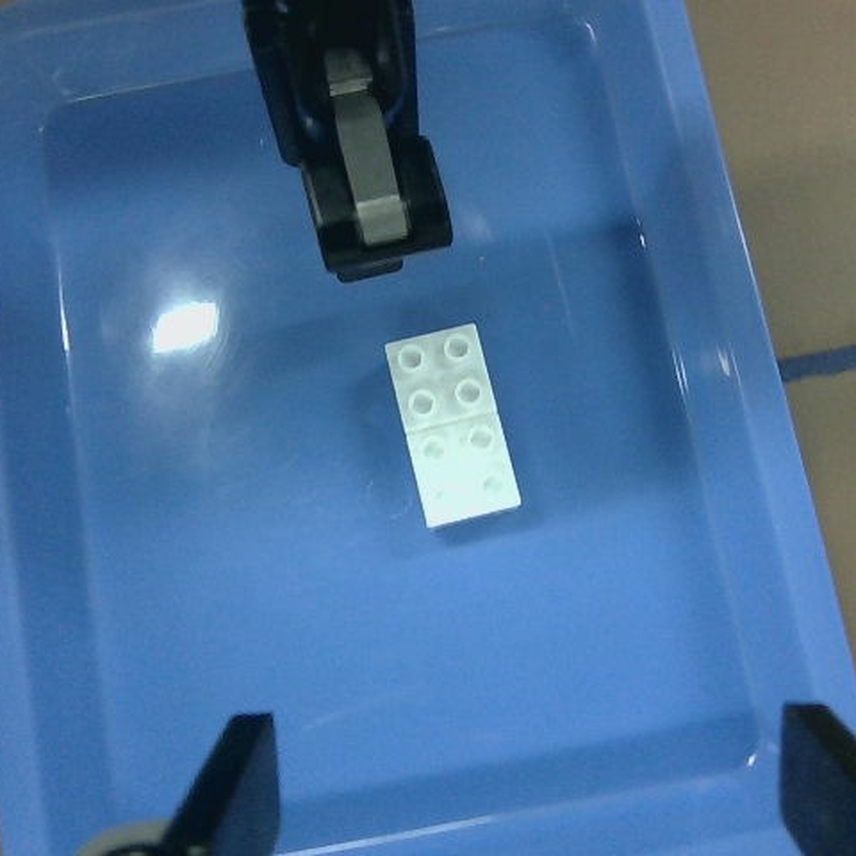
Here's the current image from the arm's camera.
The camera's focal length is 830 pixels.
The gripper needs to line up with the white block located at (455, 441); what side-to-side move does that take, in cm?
Should be 1.4 cm left.

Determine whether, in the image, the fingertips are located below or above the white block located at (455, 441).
In the image, the fingertips are below the white block located at (455, 441).

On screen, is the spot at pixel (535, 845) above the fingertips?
No.

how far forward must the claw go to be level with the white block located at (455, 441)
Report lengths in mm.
Approx. 118 mm.

